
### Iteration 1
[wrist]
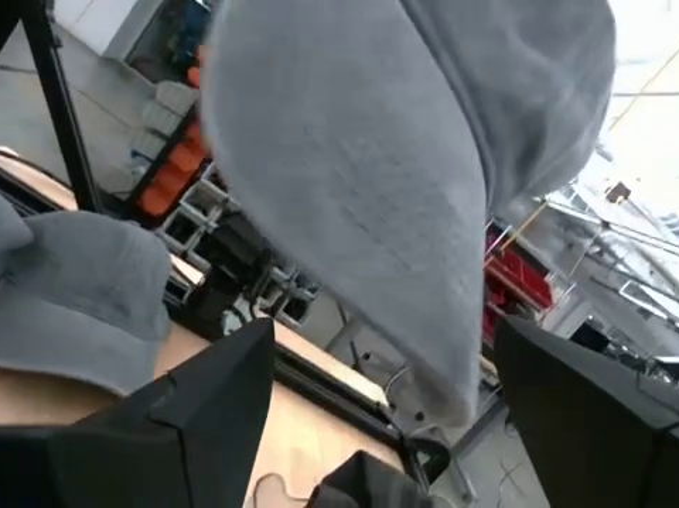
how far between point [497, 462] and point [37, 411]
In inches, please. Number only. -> 141
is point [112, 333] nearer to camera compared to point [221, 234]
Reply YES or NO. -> YES
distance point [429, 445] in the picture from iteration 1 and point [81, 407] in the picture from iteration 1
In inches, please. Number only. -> 20

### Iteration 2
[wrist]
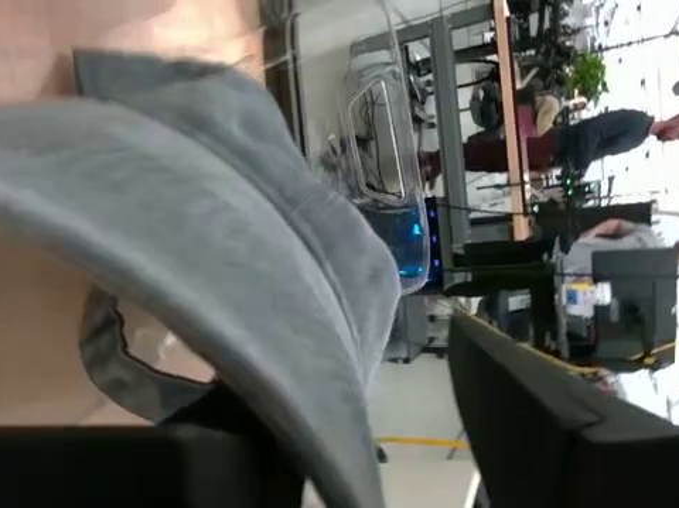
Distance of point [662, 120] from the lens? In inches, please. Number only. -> 98
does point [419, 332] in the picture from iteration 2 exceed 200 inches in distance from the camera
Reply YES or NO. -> NO
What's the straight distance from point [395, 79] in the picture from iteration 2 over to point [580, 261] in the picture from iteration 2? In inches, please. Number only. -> 55

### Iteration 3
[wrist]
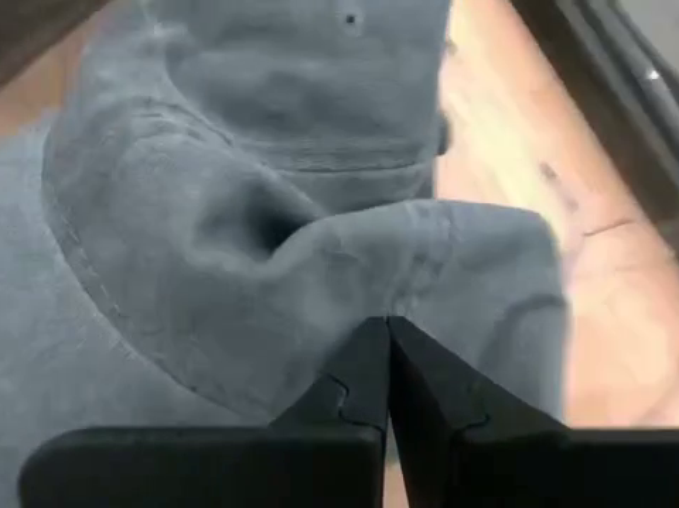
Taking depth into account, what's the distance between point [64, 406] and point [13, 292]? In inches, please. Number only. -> 1
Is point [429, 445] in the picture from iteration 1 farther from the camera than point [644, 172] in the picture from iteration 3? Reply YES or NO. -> YES
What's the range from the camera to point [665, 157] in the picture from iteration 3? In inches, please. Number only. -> 7
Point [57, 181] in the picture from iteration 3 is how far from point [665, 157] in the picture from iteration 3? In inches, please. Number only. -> 9
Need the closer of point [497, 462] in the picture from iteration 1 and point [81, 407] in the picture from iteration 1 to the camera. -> point [81, 407] in the picture from iteration 1
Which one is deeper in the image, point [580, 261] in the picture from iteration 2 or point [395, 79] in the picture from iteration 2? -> point [395, 79] in the picture from iteration 2
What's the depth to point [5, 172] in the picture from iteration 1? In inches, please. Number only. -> 22
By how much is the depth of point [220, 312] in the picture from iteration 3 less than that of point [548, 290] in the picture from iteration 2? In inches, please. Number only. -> 88
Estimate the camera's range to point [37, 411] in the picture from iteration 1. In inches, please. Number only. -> 14
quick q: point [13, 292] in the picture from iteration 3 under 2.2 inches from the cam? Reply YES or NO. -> NO
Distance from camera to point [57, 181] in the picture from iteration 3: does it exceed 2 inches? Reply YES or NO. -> YES
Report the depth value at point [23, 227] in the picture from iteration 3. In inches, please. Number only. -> 4
